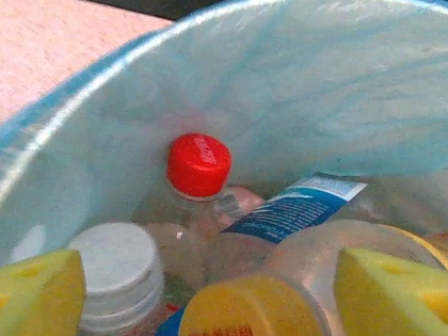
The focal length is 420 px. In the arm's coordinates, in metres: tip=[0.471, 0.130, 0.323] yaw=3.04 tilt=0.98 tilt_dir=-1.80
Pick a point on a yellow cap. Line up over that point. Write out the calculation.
Yellow cap: at (250, 324)
Where the gripper would land: (204, 274)
Gap right in the image ≈ 0.008 m
Gap up in the image ≈ -0.011 m
Image right, in the arm's axes = (cos(yaw), sin(yaw)) = (cos(3.04), sin(3.04)) = (-0.995, 0.101)
Image up, in the arm's axes = (-sin(yaw), cos(yaw)) = (-0.101, -0.995)
Move = gap right × image right + gap up × image up = 0.008 × (-0.995, 0.101) + (-0.011) × (-0.101, -0.995) = (-0.007, 0.012) m
New position = tip + move = (0.471, 0.130) + (-0.007, 0.012) = (0.464, 0.142) m
Distance to move = √((-0.007)² + 0.012²) = 0.014 m
Lined up to begin with (within 0.02 m)? 0.014 < 0.02, so yes
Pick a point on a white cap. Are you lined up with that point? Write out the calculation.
White cap: at (114, 271)
Where the gripper would land: (204, 274)
Gap right in the image ≈ -0.022 m
Gap up in the image ≈ 0.010 m
Image right, in the arm's axes = (cos(yaw), sin(yaw)) = (cos(3.04), sin(3.04)) = (-0.995, 0.101)
Image up, in the arm's axes = (-sin(yaw), cos(yaw)) = (-0.101, -0.995)
Move = gap right × image right + gap up × image up = -0.022 × (-0.995, 0.101) + 0.010 × (-0.101, -0.995) = (0.021, -0.012) m
New position = tip + move = (0.471, 0.130) + (0.021, -0.012) = (0.492, 0.118) m
Distance to move = √(0.021² + (-0.012)²) = 0.024 m
Lined up (within 0.02 m)? 0.024 ≥ 0.02, so no
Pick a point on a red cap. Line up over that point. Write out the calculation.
Red cap: at (199, 166)
Where the gripper would land: (204, 274)
Gap right in the image ≈ 0.011 m
Gap up in the image ≈ 0.057 m
Image right, in the arm's axes = (cos(yaw), sin(yaw)) = (cos(3.04), sin(3.04)) = (-0.995, 0.101)
Image up, in the arm's axes = (-sin(yaw), cos(yaw)) = (-0.101, -0.995)
Move = gap right × image right + gap up × image up = 0.011 × (-0.995, 0.101) + 0.057 × (-0.101, -0.995) = (-0.017, -0.056) m
New position = tip + move = (0.471, 0.130) + (-0.017, -0.056) = (0.454, 0.074) m
Distance to move = √((-0.017)² + (-0.056)²) = 0.059 m
Lined up to begin with (within 0.02 m)? 0.059 ≥ 0.02, so no
